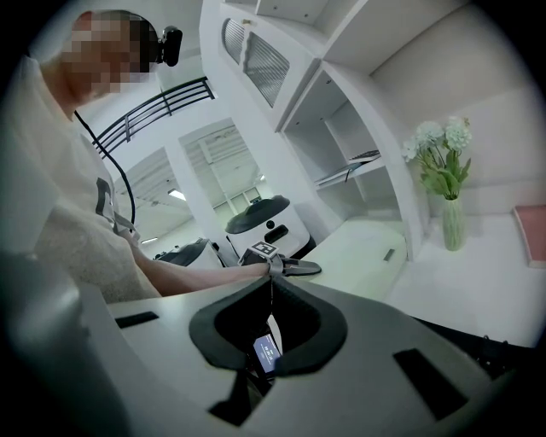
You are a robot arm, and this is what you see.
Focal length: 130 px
How much further away from here is the spot at pixel (168,158) than the spot at pixel (364,127)? In centimetres, please. About 97.5 centimeters further away.
Roughly how much farther back than the spot at pixel (334,136) is the spot at pixel (154,247)? In centimetres, please. Roughly 309.9 centimeters farther from the camera.
Distance of the spot at pixel (323,175) from the lens? In centimetres, please. Depth: 45.4 centimeters.
depth of the spot at pixel (323,147)
In centimetres, please. 45.9 centimeters.
Give me the depth of the spot at pixel (316,100). In centimetres, please. Around 28.8 centimeters.
